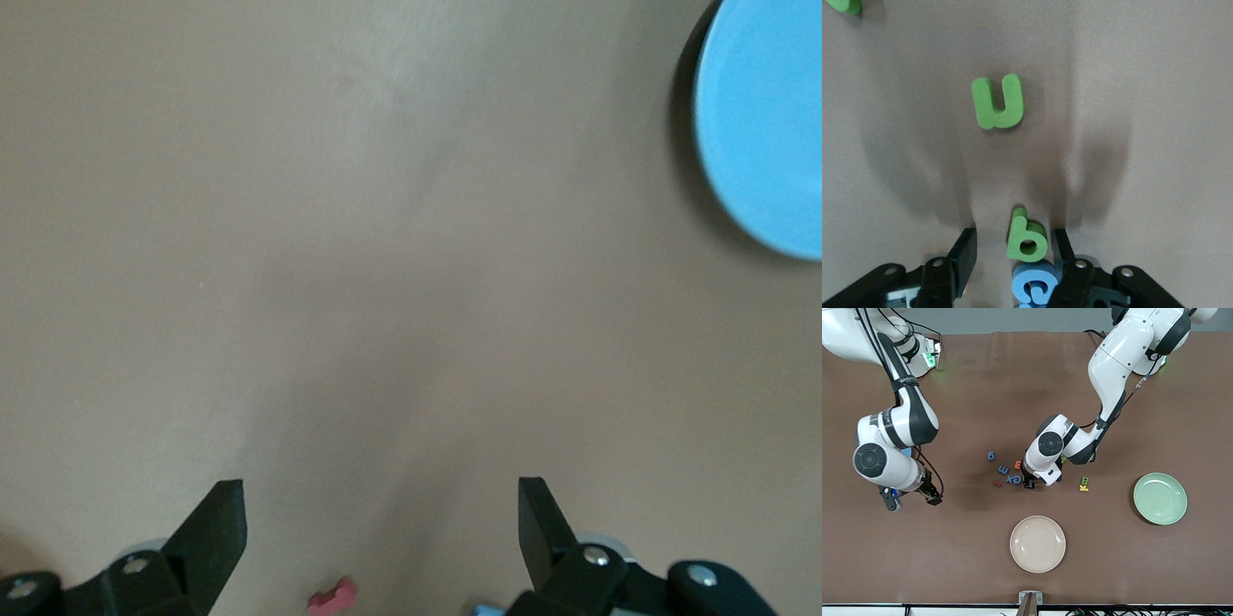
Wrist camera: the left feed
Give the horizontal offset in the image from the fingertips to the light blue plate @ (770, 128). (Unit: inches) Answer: 9.2 to the right
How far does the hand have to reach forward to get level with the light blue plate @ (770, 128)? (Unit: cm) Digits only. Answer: 15.8
